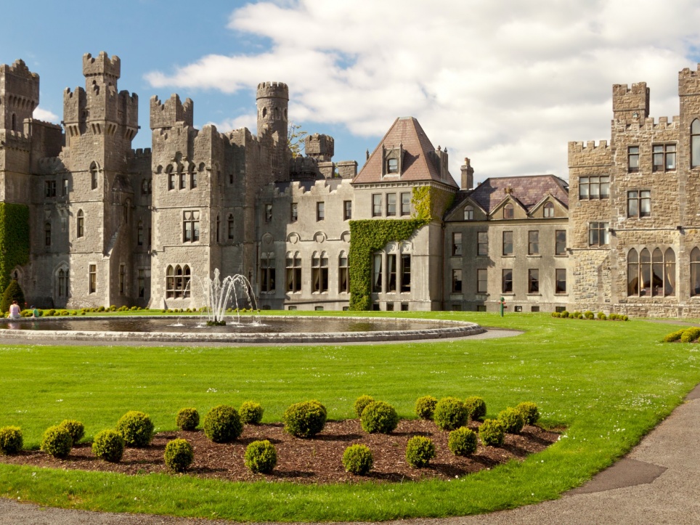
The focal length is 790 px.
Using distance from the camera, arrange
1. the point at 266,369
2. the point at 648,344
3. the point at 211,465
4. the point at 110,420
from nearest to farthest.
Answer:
the point at 211,465 → the point at 110,420 → the point at 266,369 → the point at 648,344

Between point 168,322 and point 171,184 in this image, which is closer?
point 168,322

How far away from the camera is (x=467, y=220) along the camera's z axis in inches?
2178

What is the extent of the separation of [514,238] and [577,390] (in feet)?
122

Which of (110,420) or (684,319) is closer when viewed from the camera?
(110,420)

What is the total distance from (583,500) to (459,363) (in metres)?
11.9

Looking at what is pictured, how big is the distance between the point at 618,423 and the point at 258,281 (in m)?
47.3

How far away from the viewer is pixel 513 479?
10.9 meters

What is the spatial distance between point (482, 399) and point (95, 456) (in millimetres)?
6776

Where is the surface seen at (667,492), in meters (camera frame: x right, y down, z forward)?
(4.15, 3.01, 10.34)

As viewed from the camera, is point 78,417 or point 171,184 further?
point 171,184

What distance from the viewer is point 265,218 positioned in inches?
2372

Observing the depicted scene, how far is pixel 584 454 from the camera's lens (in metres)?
12.0

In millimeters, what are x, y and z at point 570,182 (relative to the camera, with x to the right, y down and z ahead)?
(14362, -5206, 51526)

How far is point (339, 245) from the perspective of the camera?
57936 mm

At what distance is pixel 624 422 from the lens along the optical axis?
46.5 ft

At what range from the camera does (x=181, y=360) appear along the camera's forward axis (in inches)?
871

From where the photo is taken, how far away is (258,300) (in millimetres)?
59550

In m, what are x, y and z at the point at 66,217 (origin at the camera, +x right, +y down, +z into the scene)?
(-23.01, -3.65, 64.08)

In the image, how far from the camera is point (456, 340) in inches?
1103

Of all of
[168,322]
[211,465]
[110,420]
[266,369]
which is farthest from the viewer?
[168,322]

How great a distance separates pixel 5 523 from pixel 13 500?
96cm

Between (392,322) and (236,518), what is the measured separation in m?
28.5
